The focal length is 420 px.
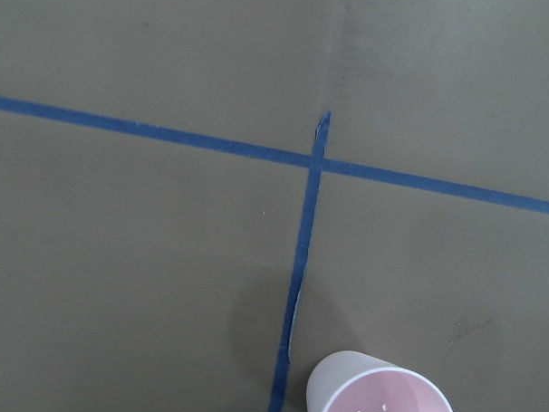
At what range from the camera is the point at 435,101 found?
1.090 ft

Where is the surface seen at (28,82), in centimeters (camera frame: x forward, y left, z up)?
(30.3, 17.6, 8.8)

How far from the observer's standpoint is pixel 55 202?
296mm

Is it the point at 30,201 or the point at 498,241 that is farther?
the point at 498,241

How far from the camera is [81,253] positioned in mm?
294

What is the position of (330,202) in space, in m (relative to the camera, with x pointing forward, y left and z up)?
(0.315, -0.042, 0.003)

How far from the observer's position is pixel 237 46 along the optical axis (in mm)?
321

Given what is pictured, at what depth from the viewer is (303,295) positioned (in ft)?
1.000

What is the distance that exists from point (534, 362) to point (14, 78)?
1.435 ft

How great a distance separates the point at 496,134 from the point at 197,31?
247 millimetres

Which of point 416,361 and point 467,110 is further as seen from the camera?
point 467,110

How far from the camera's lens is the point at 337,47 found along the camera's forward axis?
329 millimetres

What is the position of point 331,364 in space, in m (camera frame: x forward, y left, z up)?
(0.278, -0.037, -0.105)

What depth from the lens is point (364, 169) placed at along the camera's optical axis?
1.050 feet

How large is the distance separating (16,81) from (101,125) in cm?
6.8

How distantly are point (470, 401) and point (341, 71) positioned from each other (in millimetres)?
266

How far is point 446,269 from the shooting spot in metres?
0.318

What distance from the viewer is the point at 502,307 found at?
0.319 meters

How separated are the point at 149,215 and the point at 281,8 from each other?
7.41 inches

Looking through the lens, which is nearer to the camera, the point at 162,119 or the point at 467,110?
the point at 162,119

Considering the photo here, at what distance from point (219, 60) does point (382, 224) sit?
0.572 ft
